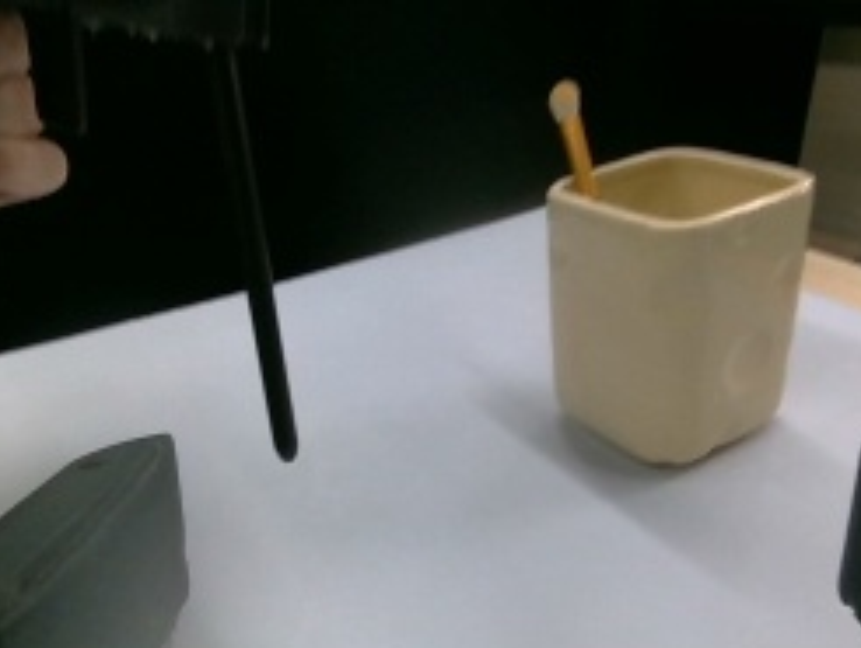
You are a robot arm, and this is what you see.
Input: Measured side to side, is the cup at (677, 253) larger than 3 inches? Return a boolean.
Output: True
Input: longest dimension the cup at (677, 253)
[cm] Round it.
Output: 14 centimetres
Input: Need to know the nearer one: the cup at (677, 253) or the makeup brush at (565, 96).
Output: The cup
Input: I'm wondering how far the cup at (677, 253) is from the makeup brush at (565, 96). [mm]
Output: 92 millimetres
